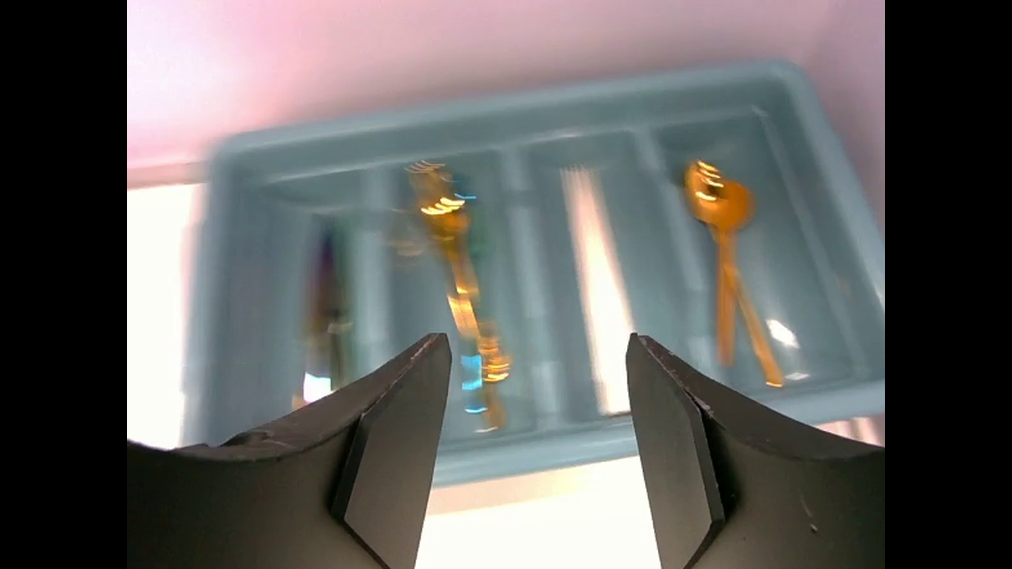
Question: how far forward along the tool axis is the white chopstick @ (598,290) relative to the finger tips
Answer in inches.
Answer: 7.9

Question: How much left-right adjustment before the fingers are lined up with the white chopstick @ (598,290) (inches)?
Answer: 2.1 right

